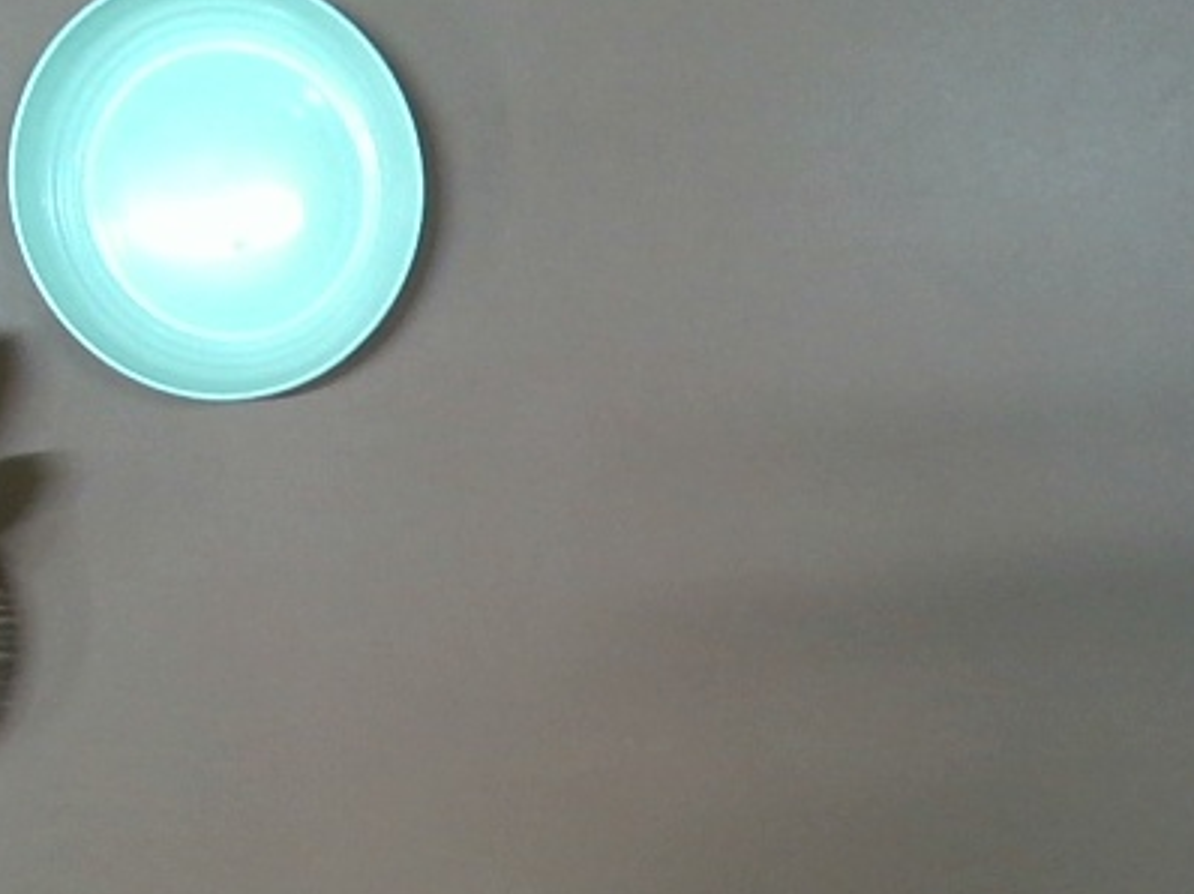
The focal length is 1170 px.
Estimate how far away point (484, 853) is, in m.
0.646
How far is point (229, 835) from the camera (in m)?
0.648
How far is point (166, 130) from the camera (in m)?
0.561
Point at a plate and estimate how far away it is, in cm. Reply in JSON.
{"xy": [214, 136], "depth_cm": 56.1}
